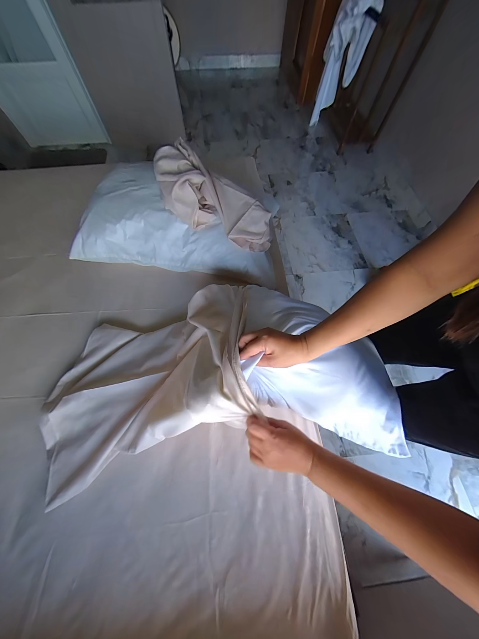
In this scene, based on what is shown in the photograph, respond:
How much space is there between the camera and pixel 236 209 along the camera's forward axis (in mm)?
633

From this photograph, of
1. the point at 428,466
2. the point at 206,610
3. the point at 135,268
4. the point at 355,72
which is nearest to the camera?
the point at 206,610

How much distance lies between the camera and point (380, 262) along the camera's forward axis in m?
1.430

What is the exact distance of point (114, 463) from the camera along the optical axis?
487mm

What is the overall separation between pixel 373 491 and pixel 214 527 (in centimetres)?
35.1

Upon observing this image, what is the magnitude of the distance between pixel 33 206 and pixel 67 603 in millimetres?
1238

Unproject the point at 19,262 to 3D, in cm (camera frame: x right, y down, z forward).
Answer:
(-76.0, -19.7, 74.3)

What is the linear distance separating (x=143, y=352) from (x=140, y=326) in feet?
0.368

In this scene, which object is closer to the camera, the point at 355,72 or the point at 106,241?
the point at 106,241

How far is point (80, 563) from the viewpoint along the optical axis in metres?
0.429

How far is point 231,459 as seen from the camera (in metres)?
0.503

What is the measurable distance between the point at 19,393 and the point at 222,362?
1.902 feet

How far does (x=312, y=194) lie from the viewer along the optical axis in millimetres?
1736

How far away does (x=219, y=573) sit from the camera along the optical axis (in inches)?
16.55

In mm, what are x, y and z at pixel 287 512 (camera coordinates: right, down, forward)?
(103, 419, 466)

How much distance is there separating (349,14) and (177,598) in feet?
9.696

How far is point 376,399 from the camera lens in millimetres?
503

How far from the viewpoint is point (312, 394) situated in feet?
1.355

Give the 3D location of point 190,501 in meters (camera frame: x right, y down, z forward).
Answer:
(-0.107, 0.399, 0.471)

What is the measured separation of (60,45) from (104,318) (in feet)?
7.802

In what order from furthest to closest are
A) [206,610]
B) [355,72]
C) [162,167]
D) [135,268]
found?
[355,72], [135,268], [162,167], [206,610]

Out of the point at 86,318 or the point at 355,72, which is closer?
the point at 86,318

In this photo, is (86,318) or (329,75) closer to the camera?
(86,318)
